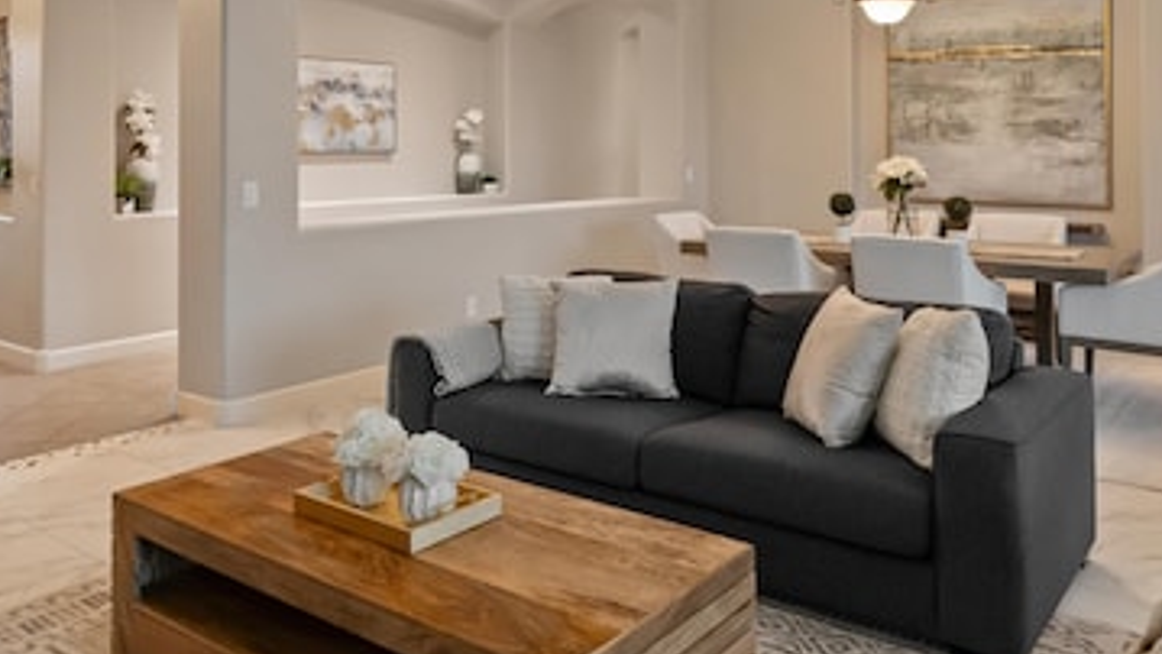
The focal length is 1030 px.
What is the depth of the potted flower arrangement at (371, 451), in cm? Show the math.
Endpoints: (371, 407), (371, 508)
True size ≈ 21.7 cm
Size in the image = 508 - 407 = 101 px
Depth = focal length × true size / size in the image = 1030 × 21.7 / 101 = 221.3 cm
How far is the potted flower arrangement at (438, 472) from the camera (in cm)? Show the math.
Endpoints: (433, 431), (433, 520)
True size ≈ 18.5 cm
Size in the image = 520 - 431 = 89 px
Depth = focal length × true size / size in the image = 1030 × 18.5 / 89 = 214.1 cm
